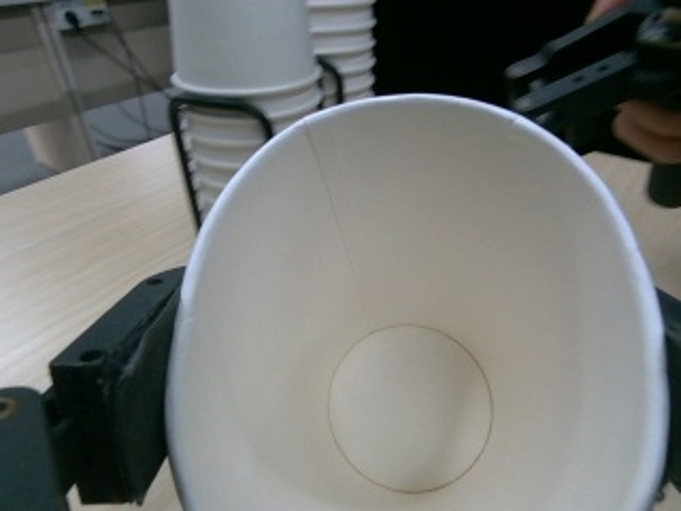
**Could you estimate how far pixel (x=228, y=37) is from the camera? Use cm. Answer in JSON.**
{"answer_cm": 23.8}

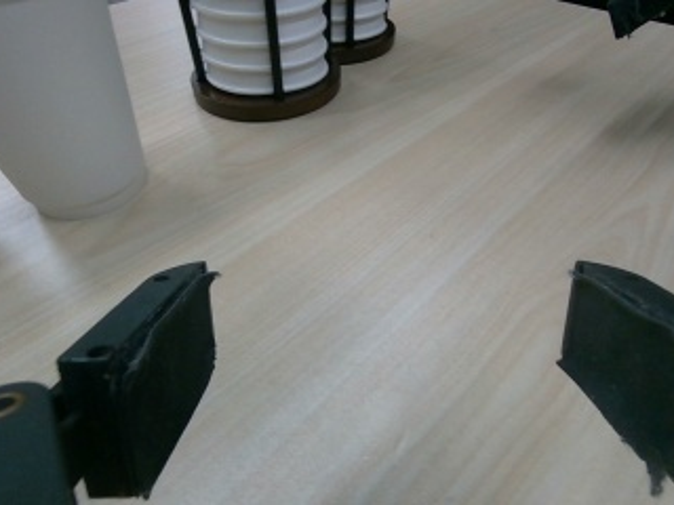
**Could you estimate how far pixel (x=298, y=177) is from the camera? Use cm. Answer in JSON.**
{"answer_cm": 25.5}

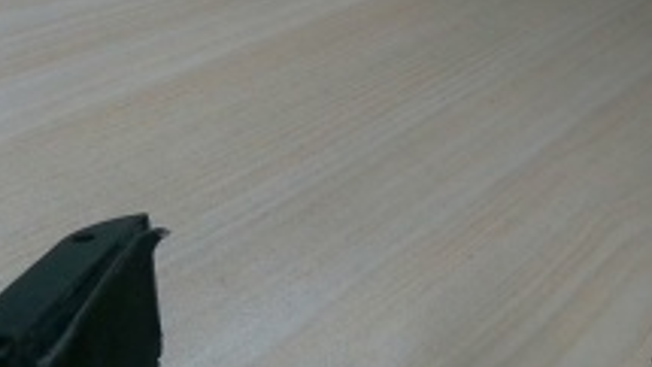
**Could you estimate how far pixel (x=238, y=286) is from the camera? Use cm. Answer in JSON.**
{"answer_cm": 14.4}

